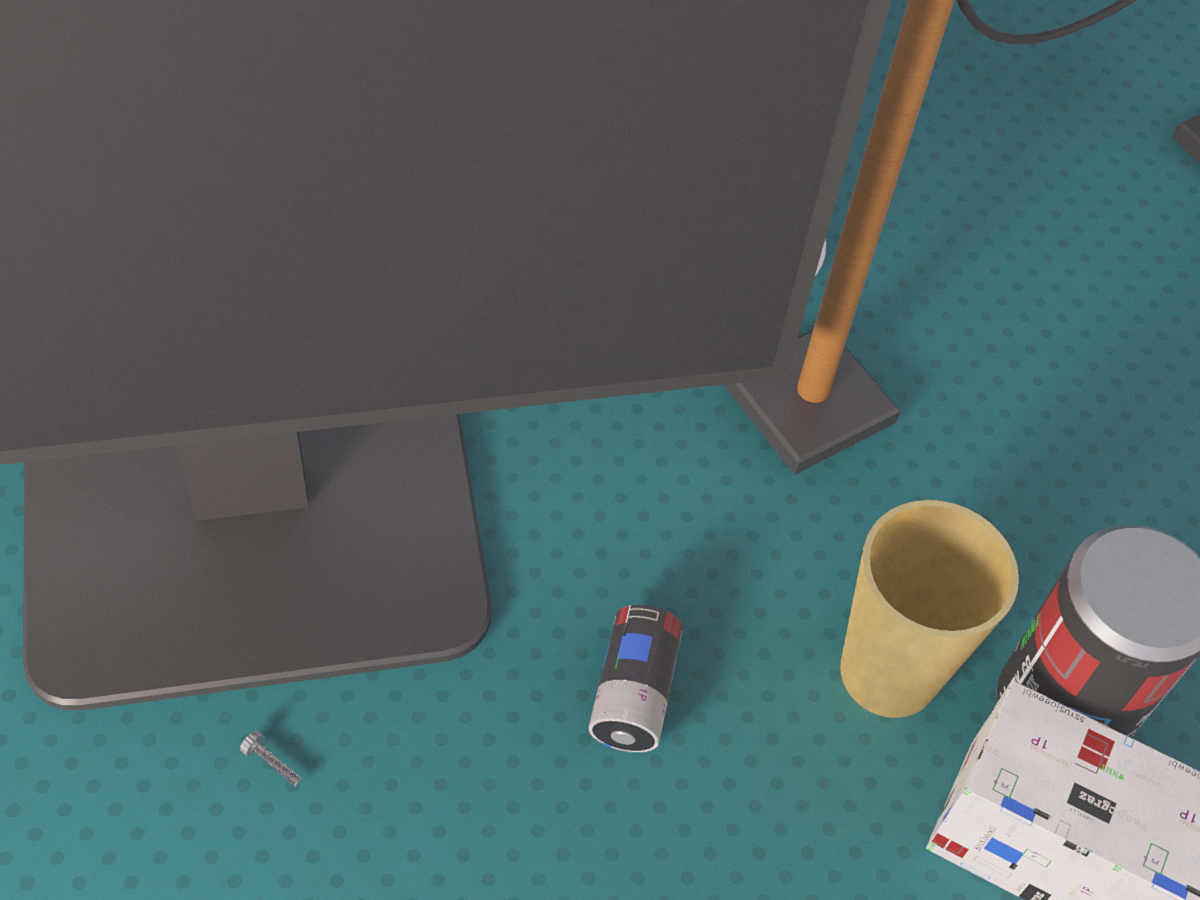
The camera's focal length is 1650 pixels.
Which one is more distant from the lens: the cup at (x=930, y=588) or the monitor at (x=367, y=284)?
the cup

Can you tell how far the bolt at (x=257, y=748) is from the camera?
approximately 30 inches

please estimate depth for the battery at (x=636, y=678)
approximately 30 inches

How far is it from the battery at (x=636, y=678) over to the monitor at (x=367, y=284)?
approximately 9 inches

